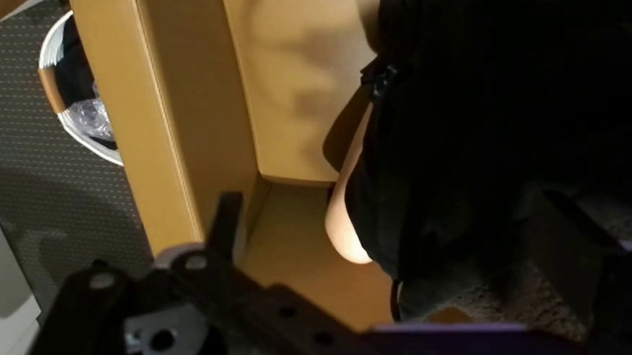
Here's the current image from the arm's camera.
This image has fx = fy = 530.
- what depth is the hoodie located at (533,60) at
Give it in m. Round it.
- Its depth is about 0.37 meters.
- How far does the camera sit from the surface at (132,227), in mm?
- It's roughly 1910 millimeters from the lens.
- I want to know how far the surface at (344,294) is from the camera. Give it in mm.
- I'd say 896 millimeters.
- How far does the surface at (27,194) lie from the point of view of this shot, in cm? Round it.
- 196 centimeters.
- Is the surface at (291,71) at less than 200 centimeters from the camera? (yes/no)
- yes
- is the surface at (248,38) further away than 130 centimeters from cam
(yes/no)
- no
